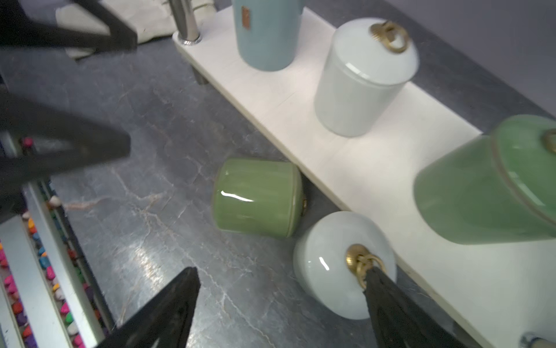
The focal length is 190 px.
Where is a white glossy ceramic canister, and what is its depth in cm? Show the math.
Pixel: (371, 64)
Edges: (329, 49), (392, 100)
Size in the image = sqrt((392 - 329)^2 + (100 - 49)^2) = 81 px
Physical size ≈ 7.0 cm
Depth = focal length * physical size / size in the image = 190 * 7.0 / 81 = 16.4 cm
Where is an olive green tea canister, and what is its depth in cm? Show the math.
Pixel: (257, 196)
Edges: (213, 193), (303, 202)
Size in the image = sqrt((303 - 213)^2 + (202 - 193)^2) = 90 px
Physical size ≈ 8.3 cm
Depth = focal length * physical size / size in the image = 190 * 8.3 / 90 = 17.5 cm
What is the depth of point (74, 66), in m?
0.30
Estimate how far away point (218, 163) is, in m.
0.26
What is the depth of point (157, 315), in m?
0.07
